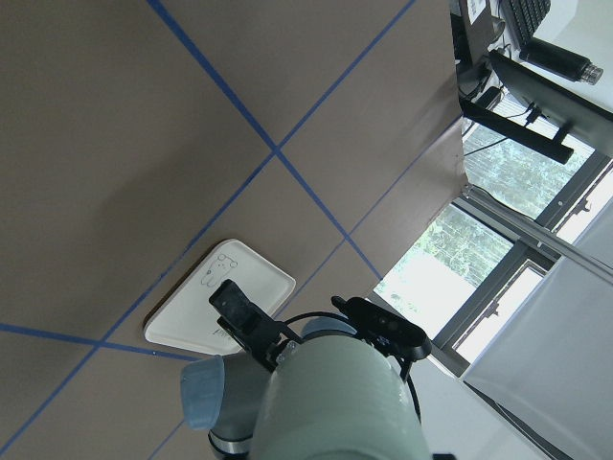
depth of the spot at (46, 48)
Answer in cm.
39.4 cm
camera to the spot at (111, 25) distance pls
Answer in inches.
16.5 in
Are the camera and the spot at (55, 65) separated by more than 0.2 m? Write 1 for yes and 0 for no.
1
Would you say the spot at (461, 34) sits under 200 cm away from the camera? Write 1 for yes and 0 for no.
1
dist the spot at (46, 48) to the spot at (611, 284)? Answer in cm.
130.8 cm
